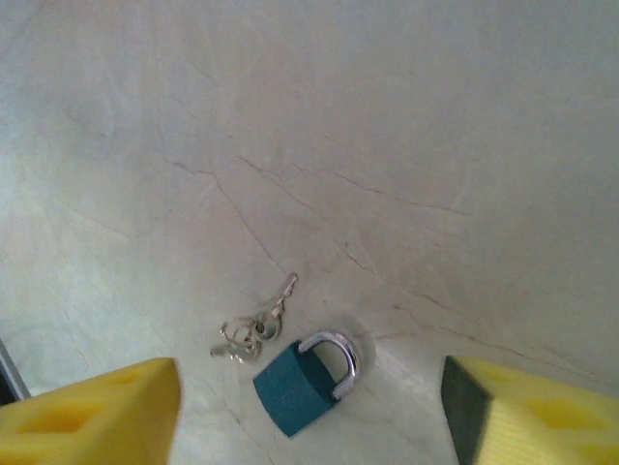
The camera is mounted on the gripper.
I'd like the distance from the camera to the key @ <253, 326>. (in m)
0.147 m or so.
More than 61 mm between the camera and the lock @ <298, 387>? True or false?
True
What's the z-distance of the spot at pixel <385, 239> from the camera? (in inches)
Approximately 4.6 in.
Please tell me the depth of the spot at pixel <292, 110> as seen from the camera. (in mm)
Roughly 134 mm.
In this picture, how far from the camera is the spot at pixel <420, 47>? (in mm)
Estimated at 107 mm.
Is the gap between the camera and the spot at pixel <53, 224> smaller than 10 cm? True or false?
False
